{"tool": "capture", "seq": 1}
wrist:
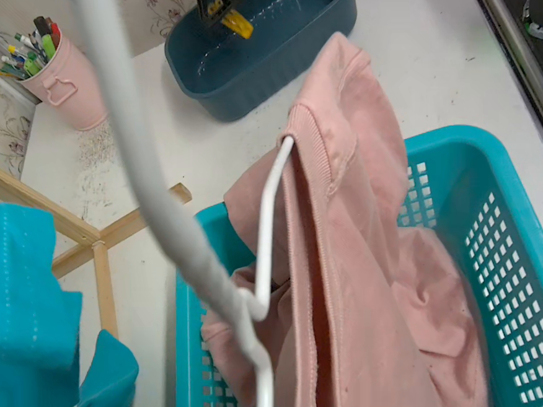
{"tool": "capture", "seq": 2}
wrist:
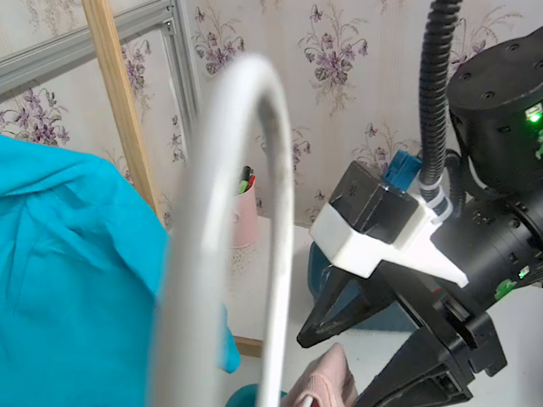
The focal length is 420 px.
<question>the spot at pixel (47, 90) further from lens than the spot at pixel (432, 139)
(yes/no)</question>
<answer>yes</answer>
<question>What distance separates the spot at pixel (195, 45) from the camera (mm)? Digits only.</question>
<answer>851</answer>
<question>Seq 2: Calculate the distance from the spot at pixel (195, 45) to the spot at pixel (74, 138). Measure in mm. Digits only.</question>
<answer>306</answer>
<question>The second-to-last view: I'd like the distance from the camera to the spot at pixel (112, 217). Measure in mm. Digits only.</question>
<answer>565</answer>
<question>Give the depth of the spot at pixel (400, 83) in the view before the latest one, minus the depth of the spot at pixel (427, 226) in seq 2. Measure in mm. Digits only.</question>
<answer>280</answer>
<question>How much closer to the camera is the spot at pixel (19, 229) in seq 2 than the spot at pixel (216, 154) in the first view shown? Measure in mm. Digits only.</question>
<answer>330</answer>
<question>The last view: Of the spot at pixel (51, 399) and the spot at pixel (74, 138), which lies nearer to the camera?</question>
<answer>spot at pixel (51, 399)</answer>
